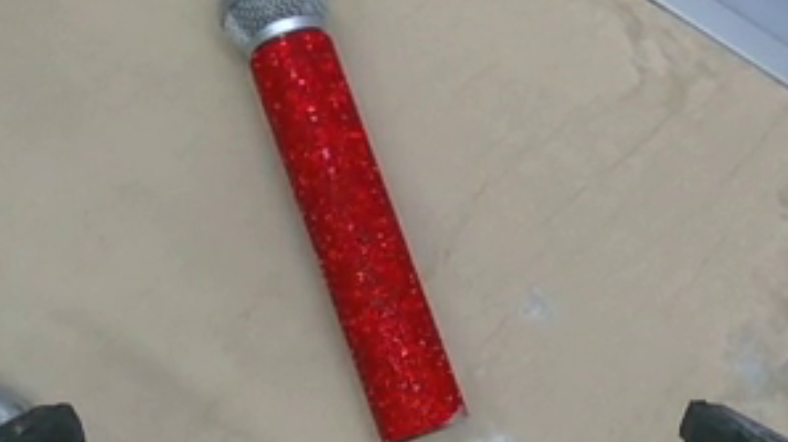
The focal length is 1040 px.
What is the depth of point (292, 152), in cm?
45.5
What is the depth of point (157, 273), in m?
0.458
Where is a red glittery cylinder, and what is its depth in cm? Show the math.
Position in the image: (363, 258)
Edges: (282, 36), (426, 431)
Apparent size = sqrt((426 - 282)^2 + (431 - 36)^2) = 420 px
Physical size ≈ 18.1 cm
Distance from the camera = focal length * physical size / apparent size = 1040 * 18.1 / 420 = 44.8 cm
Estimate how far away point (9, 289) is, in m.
0.444
